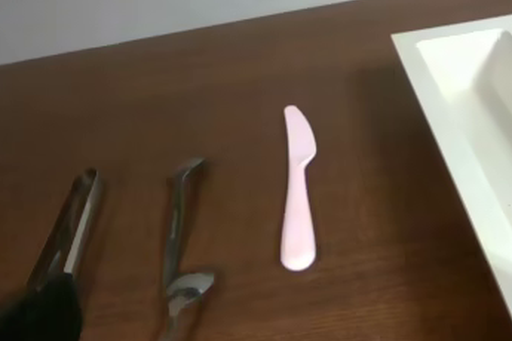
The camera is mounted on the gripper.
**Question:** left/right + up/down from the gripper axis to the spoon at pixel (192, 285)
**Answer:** left: 7.2 cm, down: 14.3 cm

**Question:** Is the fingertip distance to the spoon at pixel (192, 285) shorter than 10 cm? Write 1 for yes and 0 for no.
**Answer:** 0

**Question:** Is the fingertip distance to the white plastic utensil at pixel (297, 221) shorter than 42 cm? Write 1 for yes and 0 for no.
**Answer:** 1

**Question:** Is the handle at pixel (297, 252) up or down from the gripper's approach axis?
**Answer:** down

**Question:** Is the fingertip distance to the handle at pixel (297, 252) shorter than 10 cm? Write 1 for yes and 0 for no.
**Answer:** 0

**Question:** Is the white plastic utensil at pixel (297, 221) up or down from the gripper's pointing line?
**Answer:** down

